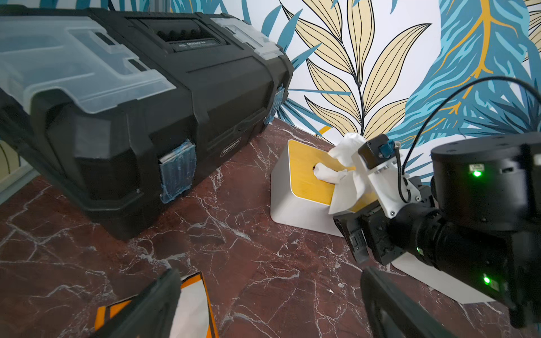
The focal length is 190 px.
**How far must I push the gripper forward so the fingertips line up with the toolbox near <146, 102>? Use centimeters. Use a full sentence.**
The along-axis distance from the fingertips to the toolbox near <146, 102> works out to 11.8 cm.

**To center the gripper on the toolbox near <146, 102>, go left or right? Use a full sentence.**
To line up with the toolbox near <146, 102>, the gripper must shift left.

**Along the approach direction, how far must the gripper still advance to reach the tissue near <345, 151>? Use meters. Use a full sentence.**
The gripper's remaining advance to be level with the tissue near <345, 151> is 0.218 m.

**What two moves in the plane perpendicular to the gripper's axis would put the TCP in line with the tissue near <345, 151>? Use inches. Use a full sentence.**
In the gripper's frame, pointing the fingers straight at the tissue near <345, 151> calls for a shift of 4.8 in right and 1.0 in down.

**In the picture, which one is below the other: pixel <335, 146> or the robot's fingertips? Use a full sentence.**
The robot's fingertips appear below pixel <335, 146> in the picture.

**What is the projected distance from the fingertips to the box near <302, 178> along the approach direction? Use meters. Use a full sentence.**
The remaining forward travel before the fingers are even with the box near <302, 178> is 0.219 m.

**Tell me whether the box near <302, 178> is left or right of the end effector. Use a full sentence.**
Aligning the TCP with the box near <302, 178> requires a shift to the right.

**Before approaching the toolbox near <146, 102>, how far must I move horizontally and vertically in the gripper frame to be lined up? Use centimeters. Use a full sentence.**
In the end effector's frame, pointing the fingers straight at the toolbox near <146, 102> calls for a shift of 11.3 cm left and 6.0 cm up.

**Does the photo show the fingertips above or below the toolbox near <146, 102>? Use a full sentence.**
In the photo, the fingertips are below the toolbox near <146, 102>.

